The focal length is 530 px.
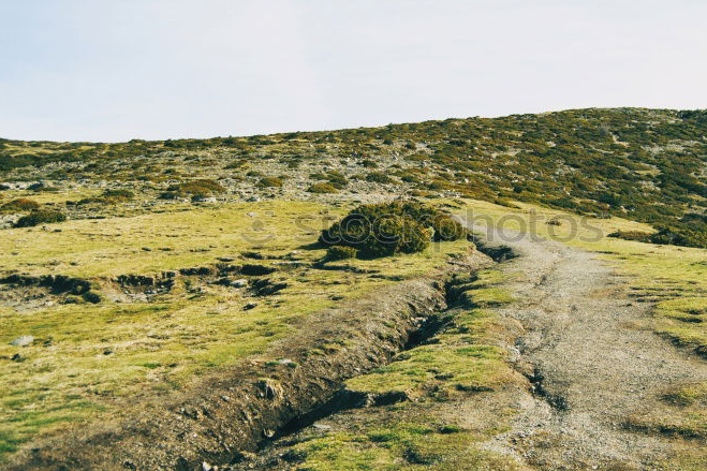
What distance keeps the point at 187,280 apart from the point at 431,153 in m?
51.2

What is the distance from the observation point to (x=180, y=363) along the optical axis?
55.1ft

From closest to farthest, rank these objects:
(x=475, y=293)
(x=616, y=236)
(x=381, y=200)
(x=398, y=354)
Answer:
(x=398, y=354)
(x=475, y=293)
(x=616, y=236)
(x=381, y=200)

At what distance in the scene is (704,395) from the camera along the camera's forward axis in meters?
11.6

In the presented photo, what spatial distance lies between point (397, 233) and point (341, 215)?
10.0 meters

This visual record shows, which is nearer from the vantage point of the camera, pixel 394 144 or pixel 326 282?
pixel 326 282

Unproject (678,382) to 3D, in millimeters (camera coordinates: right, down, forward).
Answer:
(8252, 3748, 12638)

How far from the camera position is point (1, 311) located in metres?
22.4

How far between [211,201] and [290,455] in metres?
36.6

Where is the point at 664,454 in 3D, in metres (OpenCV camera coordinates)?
(6.05, 4.27, 9.72)

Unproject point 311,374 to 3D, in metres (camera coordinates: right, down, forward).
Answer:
(-1.20, 4.23, 16.49)

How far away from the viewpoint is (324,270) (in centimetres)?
2747

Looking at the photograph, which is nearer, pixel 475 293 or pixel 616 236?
pixel 475 293

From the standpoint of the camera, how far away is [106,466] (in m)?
12.0

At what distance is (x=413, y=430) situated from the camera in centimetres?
1191

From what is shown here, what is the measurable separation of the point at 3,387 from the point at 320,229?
23732mm

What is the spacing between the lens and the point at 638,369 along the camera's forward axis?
547 inches

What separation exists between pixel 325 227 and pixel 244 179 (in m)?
19.9

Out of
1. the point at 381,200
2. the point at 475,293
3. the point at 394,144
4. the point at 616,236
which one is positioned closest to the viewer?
the point at 475,293

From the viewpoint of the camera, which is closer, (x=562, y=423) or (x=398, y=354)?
(x=562, y=423)

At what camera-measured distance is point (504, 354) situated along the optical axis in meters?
16.1

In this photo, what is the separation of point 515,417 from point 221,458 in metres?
6.98

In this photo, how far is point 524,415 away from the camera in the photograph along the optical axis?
1224cm
